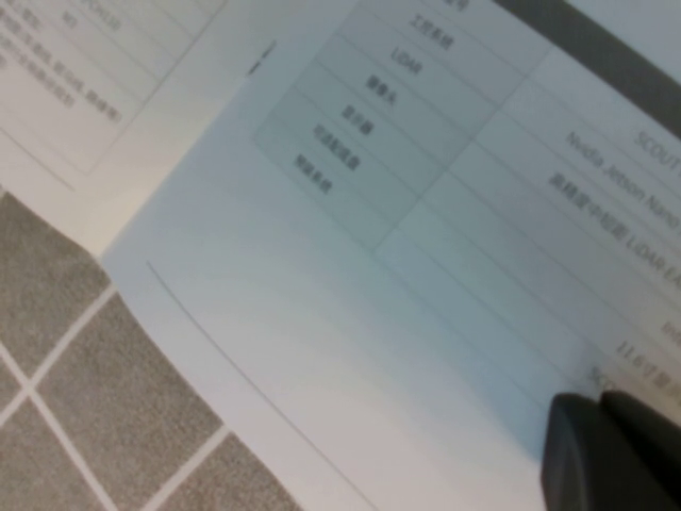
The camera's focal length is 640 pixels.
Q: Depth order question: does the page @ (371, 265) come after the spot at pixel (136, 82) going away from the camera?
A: No
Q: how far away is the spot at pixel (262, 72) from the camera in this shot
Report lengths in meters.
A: 0.149 m
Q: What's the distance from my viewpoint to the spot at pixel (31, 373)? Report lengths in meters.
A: 0.171 m
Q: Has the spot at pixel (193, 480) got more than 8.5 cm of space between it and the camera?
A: Yes
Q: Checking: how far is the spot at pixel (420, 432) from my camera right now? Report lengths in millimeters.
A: 131 mm
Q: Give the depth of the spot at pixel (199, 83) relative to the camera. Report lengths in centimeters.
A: 15.5 cm
